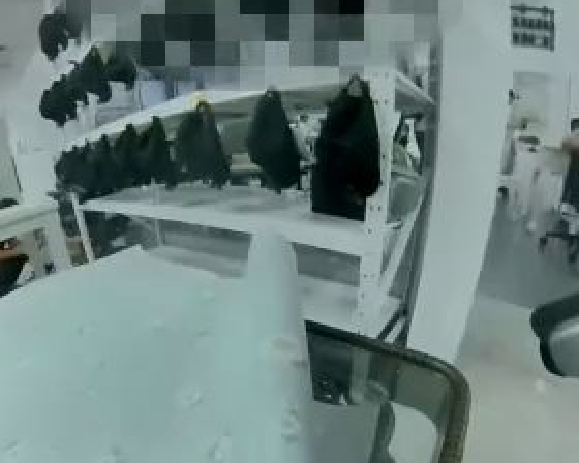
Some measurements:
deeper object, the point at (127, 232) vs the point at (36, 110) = point at (36, 110)
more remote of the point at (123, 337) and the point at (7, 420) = point at (123, 337)
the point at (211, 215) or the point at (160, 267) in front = point at (160, 267)
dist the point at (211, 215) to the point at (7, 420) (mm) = 996
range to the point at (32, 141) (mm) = 3775
